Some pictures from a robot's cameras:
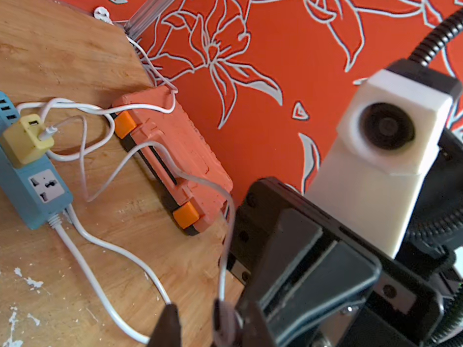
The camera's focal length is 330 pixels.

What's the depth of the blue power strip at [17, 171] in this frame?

~369 millimetres

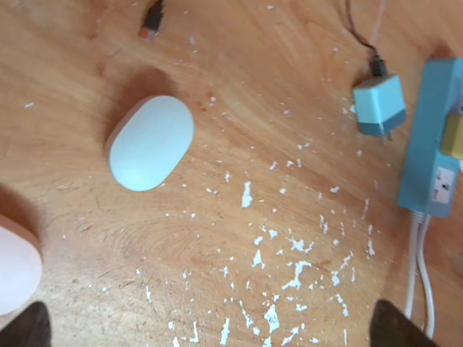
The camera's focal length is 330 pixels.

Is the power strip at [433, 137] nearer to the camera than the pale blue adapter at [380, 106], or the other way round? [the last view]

the pale blue adapter

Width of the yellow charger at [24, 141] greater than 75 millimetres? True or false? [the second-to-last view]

false

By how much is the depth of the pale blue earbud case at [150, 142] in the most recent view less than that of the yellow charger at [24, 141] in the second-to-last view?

158 millimetres

